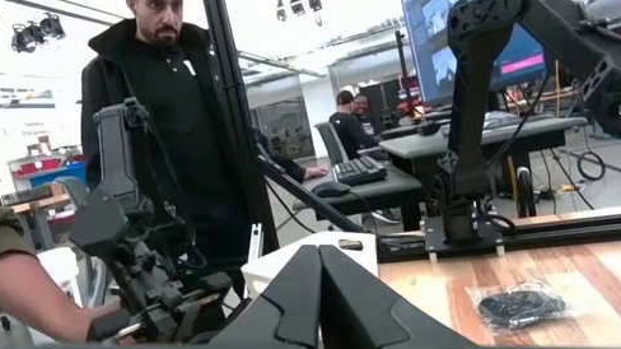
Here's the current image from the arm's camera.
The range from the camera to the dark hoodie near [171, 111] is 129.8cm.
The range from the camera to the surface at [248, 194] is 81.5cm.
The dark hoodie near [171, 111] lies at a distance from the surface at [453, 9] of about 94.8cm.
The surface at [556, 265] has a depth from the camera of 63.2cm.
